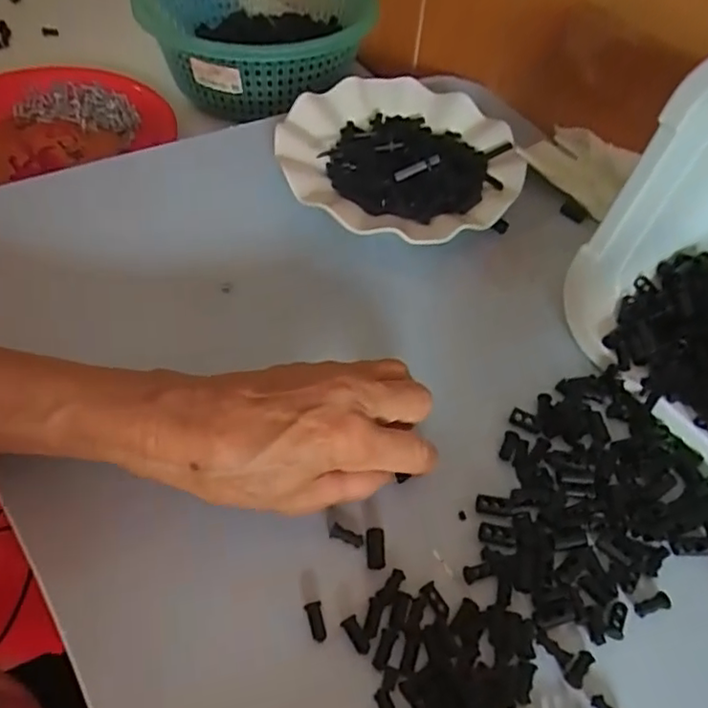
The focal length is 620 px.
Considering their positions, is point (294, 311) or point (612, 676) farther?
point (294, 311)

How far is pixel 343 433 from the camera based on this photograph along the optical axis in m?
0.265

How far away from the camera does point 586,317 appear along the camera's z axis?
37.5 centimetres

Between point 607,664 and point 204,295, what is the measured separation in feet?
0.979

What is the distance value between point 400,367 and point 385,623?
0.119 metres

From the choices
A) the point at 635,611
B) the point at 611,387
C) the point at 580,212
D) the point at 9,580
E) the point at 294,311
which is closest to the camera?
the point at 635,611

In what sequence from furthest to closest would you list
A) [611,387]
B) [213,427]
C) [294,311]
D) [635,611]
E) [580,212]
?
1. [580,212]
2. [294,311]
3. [611,387]
4. [635,611]
5. [213,427]

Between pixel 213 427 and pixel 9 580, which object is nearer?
pixel 213 427

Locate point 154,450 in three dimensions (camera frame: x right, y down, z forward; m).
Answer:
(-0.085, 0.041, 0.262)

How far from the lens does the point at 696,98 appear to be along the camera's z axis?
0.288m

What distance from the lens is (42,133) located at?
1.961 ft

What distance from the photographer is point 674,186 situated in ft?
1.119

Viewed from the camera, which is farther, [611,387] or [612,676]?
[611,387]

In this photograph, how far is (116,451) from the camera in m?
0.266

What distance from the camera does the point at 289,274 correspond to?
40.4 centimetres

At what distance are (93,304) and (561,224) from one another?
34.6 cm

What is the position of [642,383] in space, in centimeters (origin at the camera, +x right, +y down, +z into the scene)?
(16.7, 1.7, 35.7)

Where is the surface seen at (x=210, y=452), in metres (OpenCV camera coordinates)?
(-0.060, 0.041, 0.259)

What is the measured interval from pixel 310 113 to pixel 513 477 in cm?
32.6

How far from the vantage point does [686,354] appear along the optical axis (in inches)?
14.20

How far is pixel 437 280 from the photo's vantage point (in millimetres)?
406

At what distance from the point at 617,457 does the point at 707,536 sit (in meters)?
0.056

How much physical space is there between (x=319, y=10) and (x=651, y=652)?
667 mm
